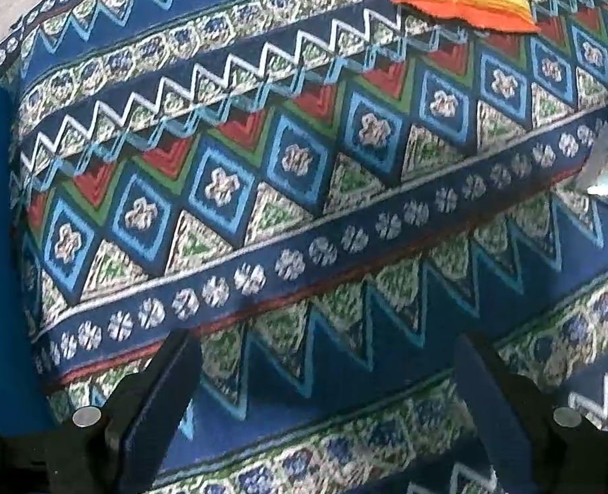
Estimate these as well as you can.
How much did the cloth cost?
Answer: I can't tell its price from the photo.
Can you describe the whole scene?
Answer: A surface covered with a mostly dark blue fabric fills the view, decorated with bands of zigzags, diamonds, triangles and small flowers in light blue, white, green and red. Part of an orange and yellow item lies at the top edge, and a pale, shiny object is cut off at the right edge. Two dark gripper fingers reach in from the bottom, and a plain blue area runs along the left edge.
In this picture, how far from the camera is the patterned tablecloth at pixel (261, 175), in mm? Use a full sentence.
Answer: From the lens, the patterned tablecloth at pixel (261, 175) is about 171 mm away.
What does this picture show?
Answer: It shows a blue patterned cloth seen from above, with two dark gripper fingers at the bottom and an orange item partly in view at the top.
